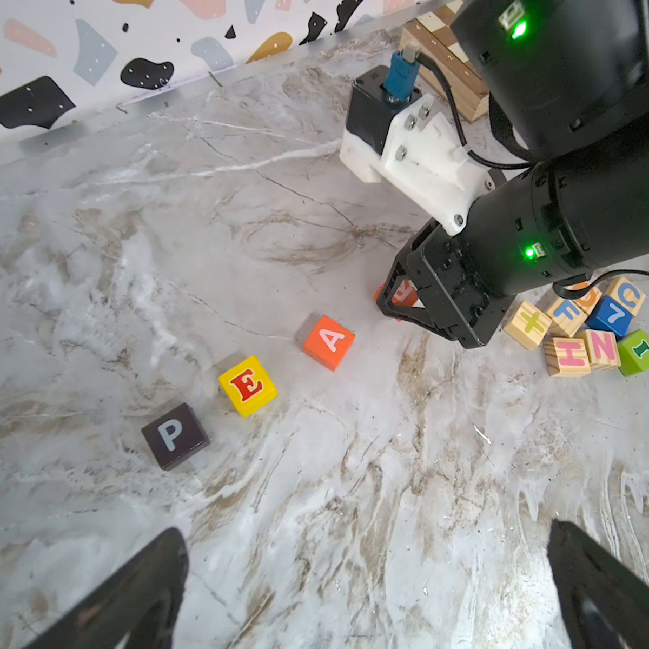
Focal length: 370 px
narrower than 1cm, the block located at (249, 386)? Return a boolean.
False
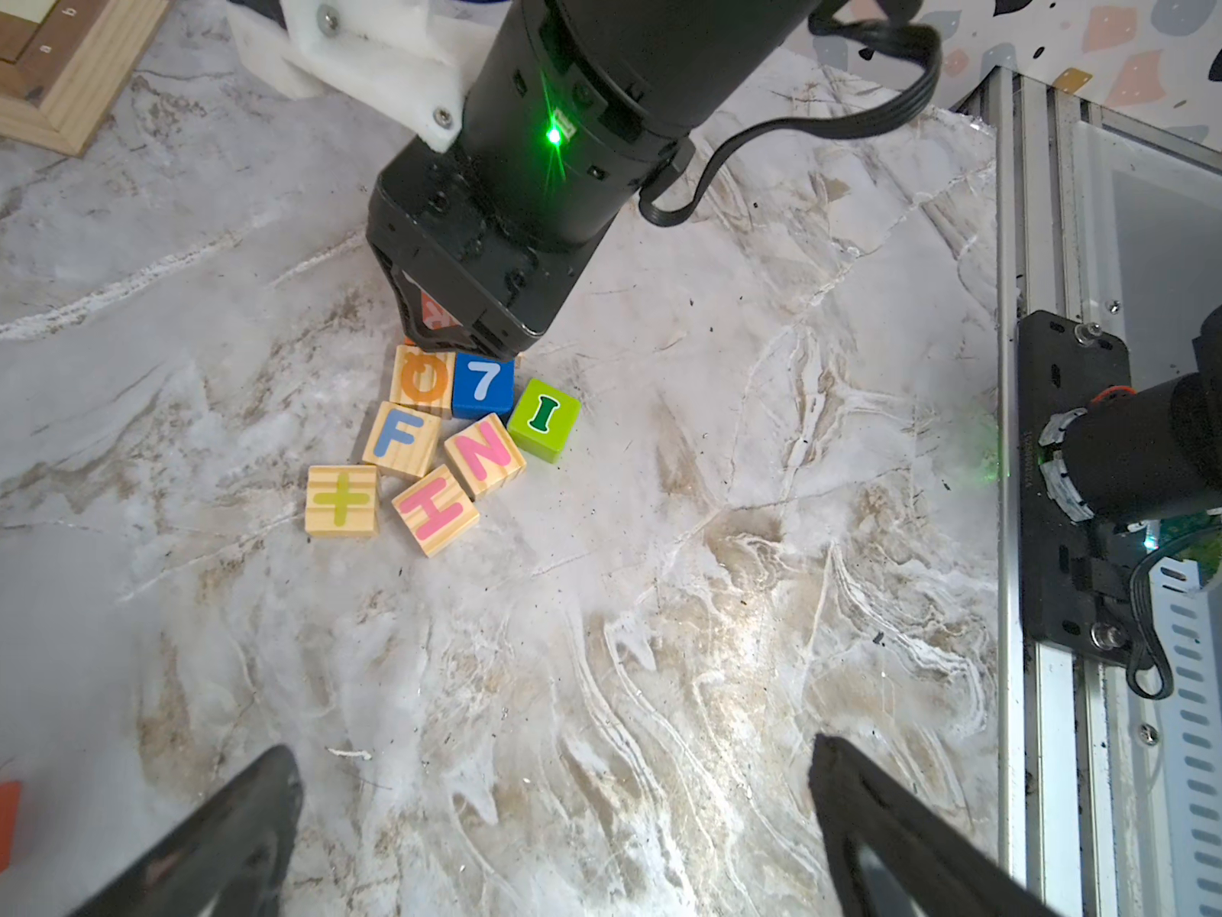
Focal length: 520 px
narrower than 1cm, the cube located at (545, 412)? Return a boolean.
False
